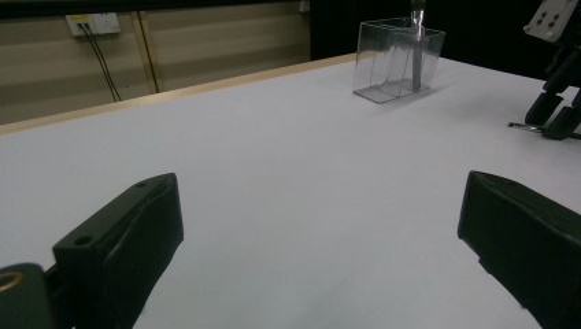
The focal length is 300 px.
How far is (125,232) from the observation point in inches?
2.51

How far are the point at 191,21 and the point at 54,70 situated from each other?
0.614 metres

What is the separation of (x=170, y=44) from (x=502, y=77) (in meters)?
1.360

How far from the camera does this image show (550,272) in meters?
0.065

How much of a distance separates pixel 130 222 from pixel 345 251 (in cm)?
16.3

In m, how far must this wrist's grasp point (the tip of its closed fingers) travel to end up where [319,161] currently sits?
0.185

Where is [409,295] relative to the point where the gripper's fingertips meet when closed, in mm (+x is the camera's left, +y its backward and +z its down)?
(-61, -64, 72)

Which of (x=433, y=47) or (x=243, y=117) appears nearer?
(x=243, y=117)

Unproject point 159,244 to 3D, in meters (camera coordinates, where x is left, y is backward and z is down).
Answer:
(0.034, -0.077, 0.021)

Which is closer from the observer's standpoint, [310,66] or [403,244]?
[403,244]

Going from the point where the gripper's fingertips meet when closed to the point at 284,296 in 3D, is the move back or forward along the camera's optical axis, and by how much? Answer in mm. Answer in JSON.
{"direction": "forward", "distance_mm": 62}

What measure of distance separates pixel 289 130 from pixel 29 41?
126.4cm

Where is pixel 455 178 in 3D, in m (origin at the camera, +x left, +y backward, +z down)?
(-0.154, -0.274, 0.014)

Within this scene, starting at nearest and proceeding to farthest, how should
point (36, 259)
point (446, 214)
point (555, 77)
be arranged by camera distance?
point (36, 259), point (446, 214), point (555, 77)

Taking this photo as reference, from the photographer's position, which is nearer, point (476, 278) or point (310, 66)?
point (476, 278)

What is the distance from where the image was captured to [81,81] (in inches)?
48.47

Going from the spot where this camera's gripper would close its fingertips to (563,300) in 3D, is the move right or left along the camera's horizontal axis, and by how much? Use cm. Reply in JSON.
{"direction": "right", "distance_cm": 4.7}

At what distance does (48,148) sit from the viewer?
0.306 m

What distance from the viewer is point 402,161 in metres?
0.299

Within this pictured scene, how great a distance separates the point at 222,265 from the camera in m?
0.192

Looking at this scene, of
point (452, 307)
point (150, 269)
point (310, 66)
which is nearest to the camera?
point (150, 269)

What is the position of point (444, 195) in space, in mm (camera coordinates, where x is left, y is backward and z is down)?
(-134, -255, 27)

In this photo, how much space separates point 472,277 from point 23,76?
1.502m

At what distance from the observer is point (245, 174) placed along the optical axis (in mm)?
274

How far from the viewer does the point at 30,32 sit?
1.068 m

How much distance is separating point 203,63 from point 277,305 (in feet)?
5.194

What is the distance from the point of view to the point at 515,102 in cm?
43.1
